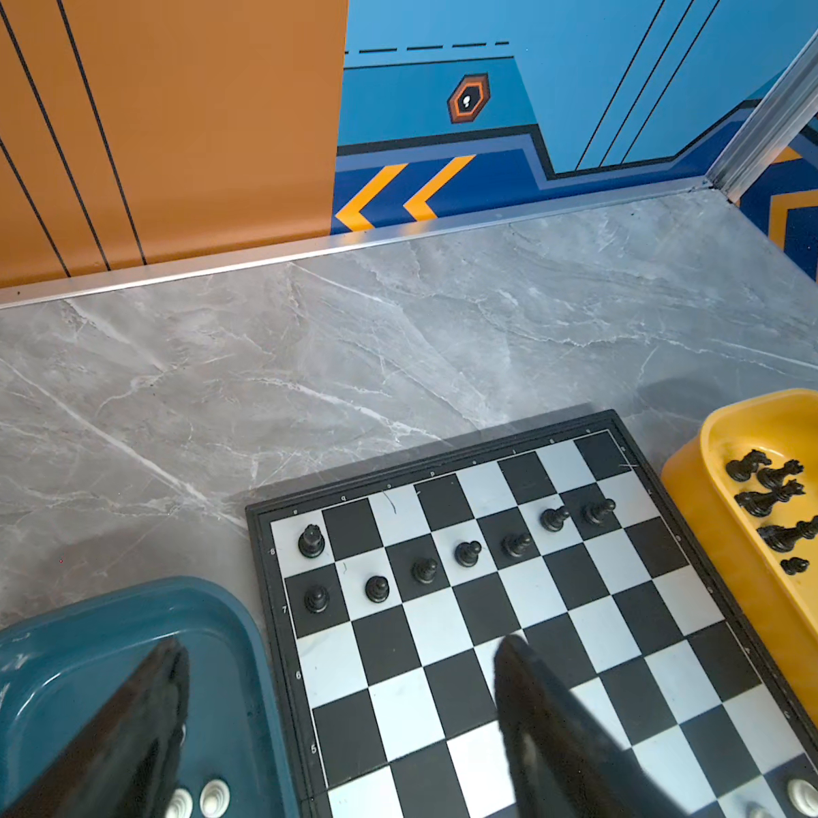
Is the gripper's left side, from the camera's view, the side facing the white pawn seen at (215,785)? yes
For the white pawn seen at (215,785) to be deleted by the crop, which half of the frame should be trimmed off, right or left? left
